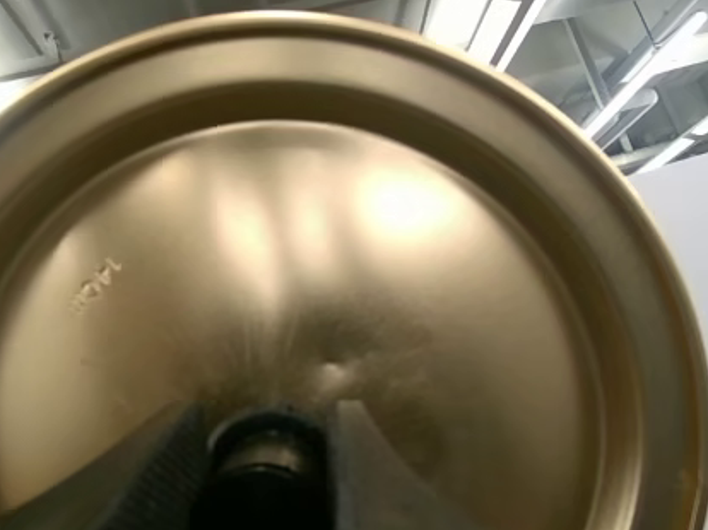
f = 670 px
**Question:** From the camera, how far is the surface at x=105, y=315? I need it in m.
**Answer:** 0.144 metres.

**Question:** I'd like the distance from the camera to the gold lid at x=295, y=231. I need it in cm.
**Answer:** About 14.5 centimetres.

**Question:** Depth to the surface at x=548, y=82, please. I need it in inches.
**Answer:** Close to 163.8 inches.

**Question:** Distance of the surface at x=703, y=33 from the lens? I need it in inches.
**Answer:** Around 127.3 inches.

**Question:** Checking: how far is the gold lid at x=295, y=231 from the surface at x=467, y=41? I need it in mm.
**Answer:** roughly 2556 millimetres

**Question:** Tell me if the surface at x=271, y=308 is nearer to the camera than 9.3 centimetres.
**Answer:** no

